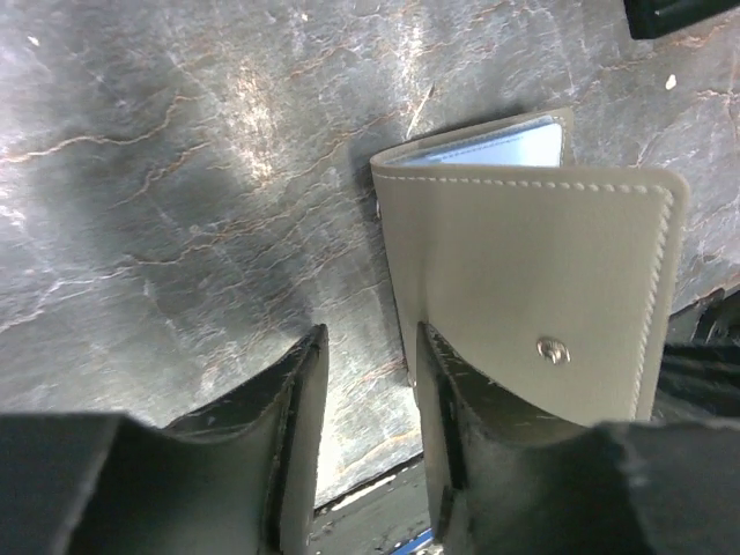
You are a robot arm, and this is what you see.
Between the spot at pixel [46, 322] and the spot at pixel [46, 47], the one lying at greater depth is the spot at pixel [46, 322].
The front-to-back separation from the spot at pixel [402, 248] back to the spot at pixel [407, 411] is 5 cm.
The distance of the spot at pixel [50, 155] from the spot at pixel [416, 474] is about 20 cm.
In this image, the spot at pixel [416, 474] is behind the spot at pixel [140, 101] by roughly 12 cm.
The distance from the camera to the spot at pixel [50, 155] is 10 cm.
